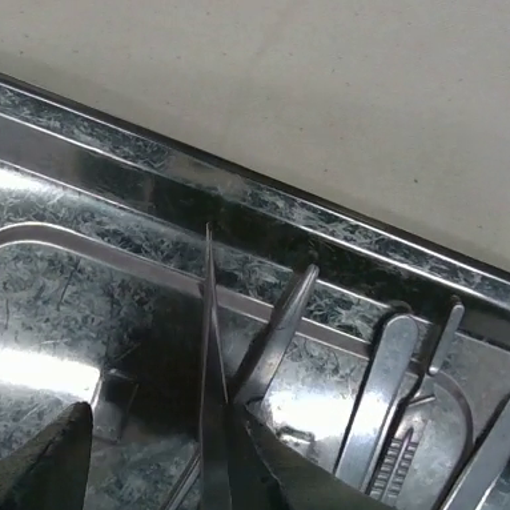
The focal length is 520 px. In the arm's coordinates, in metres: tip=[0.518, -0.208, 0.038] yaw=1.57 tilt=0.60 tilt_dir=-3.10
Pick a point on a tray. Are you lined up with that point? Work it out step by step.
Tray: pixel (7, 272)
Going straight down, the gripper lands at: (163, 387)
Offset right in the picture ≈ -0.047 m
Offset up in the picture ≈ 0.036 m
Picture right, in the arm's axes = (cos(yaw), sin(yaw)) = (cos(1.57), sin(1.57)) = (0.001, 1.000)
Picture up, in the arm's axes = (-sin(yaw), cos(yaw)) = (-1.000, 0.001)
Move = offset right × picture right + offset up × picture up = -0.047 × (0.001, 1.000) + 0.036 × (-1.000, 0.001) = (-0.036, -0.047) m
New position = tip + move = (0.518, -0.208) + (-0.036, -0.047) = (0.482, -0.255) m
Distance to move = √((-0.036)² + (-0.047)²) = 0.059 m
Lined up (within 0.02 m)? 0.059 ≥ 0.02, so no
